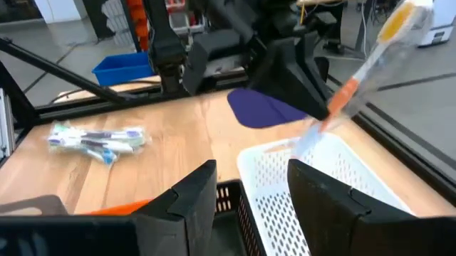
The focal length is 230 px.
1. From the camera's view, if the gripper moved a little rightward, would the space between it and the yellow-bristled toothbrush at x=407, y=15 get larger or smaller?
smaller
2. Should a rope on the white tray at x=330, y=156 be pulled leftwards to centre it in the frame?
yes
